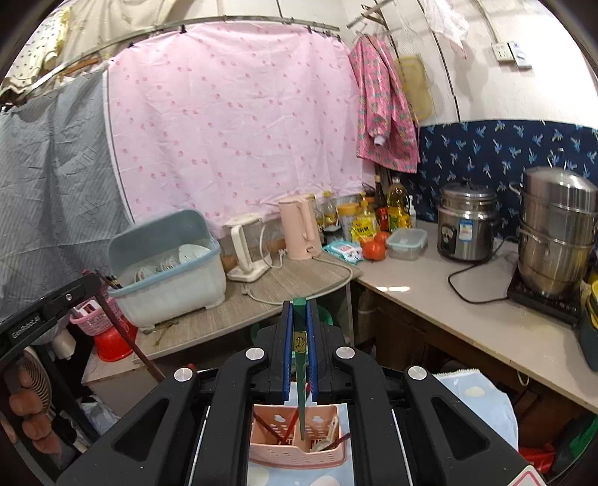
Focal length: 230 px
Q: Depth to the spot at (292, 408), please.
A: about 0.269 m
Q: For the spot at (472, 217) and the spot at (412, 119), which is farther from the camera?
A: the spot at (412, 119)
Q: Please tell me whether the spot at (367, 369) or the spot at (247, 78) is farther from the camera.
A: the spot at (247, 78)
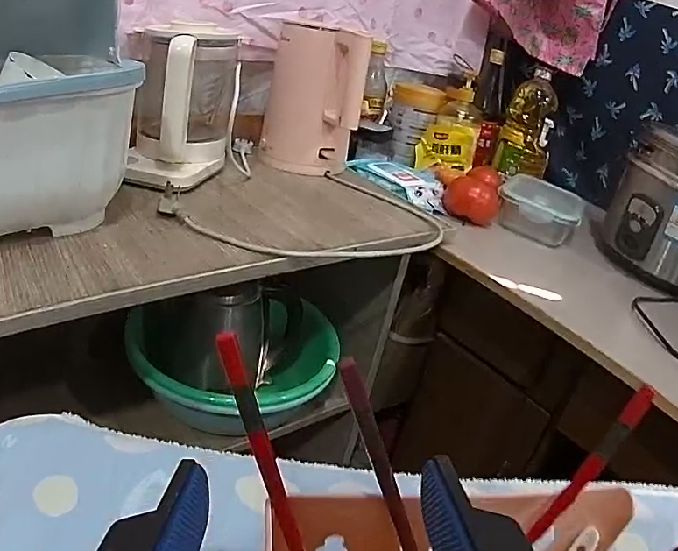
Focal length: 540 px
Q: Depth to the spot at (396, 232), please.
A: about 0.721 m
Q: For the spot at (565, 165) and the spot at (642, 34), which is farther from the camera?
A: the spot at (565, 165)
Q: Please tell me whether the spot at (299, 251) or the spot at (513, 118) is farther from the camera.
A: the spot at (513, 118)
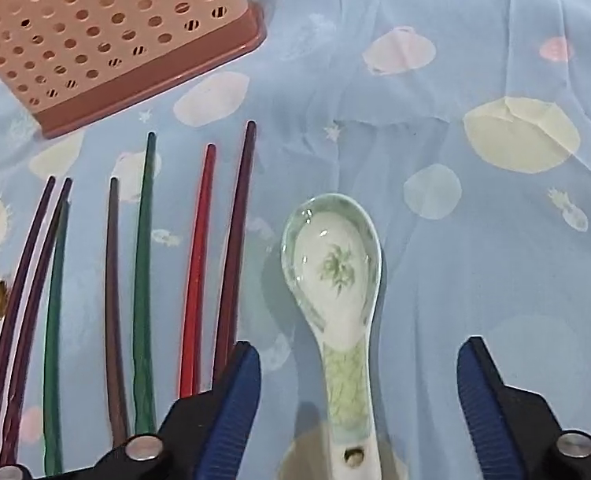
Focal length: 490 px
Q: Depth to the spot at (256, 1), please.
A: about 0.330 m
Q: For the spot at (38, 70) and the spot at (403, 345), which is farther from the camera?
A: the spot at (38, 70)
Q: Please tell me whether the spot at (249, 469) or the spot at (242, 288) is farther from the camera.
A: the spot at (242, 288)
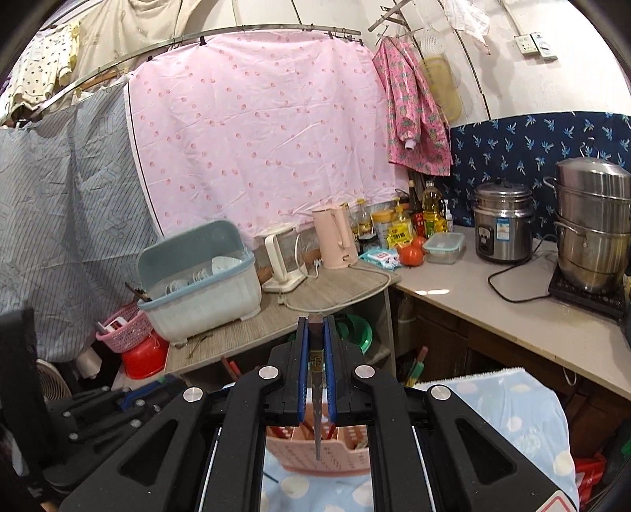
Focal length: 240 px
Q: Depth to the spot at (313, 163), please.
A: about 0.984 m
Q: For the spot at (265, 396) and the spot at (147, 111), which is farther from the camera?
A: the spot at (147, 111)
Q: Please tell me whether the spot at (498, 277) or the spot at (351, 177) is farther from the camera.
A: the spot at (351, 177)
